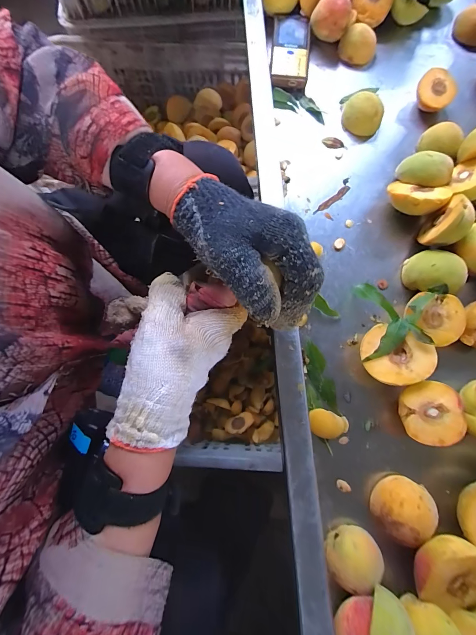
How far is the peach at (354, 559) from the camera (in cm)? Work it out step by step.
Endpoints: (354, 524), (354, 595)
Actual size ≈ 6.4 cm
Apparent size = 595 - 524 = 71 px
Focal length ≈ 290 px
Depth = focal length × actual size / apparent size = 290 × 6.4 / 71 = 26.1 cm
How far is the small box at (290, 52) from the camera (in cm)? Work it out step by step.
Endpoints: (292, 15), (287, 88)
Actual size ≈ 11.1 cm
Apparent size = √((292 - 287)² + (88 - 15)²) = 73 px
Depth = focal length × actual size / apparent size = 290 × 11.1 / 73 = 44.1 cm
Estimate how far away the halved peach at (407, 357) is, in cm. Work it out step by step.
Endpoints: (359, 353), (437, 353)
Actual size ≈ 8.4 cm
Apparent size = 437 - 359 = 78 px
Depth = focal length × actual size / apparent size = 290 × 8.4 / 78 = 31.2 cm
